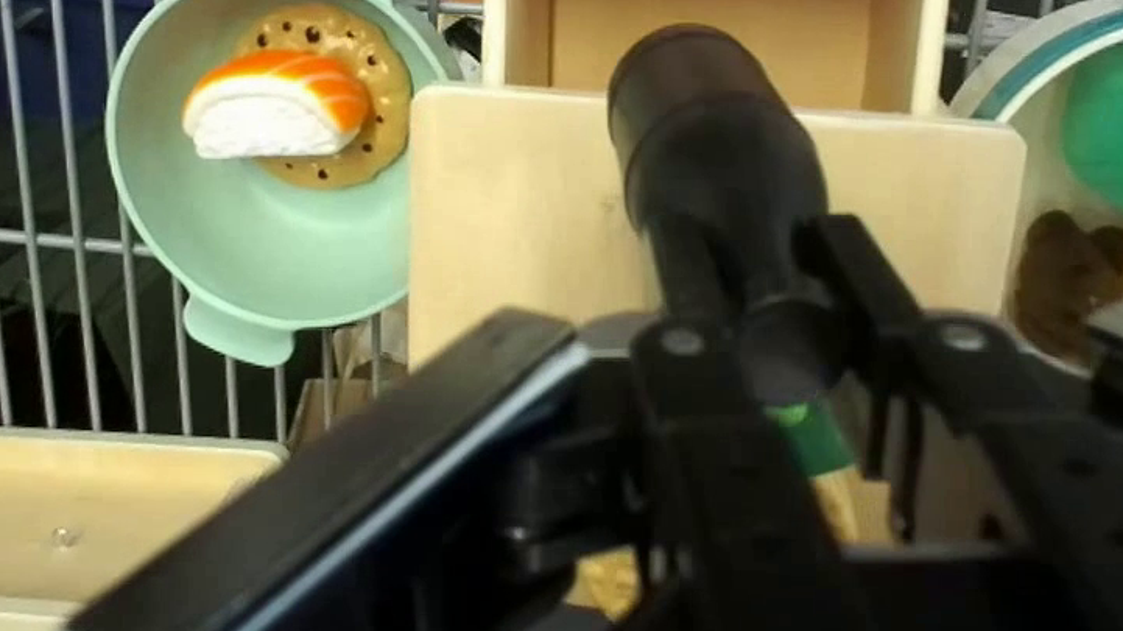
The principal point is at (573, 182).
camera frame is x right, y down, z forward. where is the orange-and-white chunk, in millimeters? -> (-89, -23, 357)
